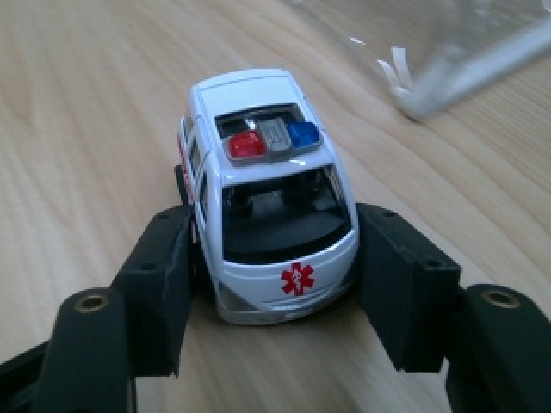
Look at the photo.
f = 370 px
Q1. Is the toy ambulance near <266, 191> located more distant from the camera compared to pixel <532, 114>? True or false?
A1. False

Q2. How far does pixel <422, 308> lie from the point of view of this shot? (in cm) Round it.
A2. About 7 cm

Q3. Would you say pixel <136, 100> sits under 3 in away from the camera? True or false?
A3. False

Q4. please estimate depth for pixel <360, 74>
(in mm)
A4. About 159 mm

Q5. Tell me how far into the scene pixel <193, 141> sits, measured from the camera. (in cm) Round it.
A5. About 9 cm

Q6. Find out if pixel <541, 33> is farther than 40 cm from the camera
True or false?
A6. False

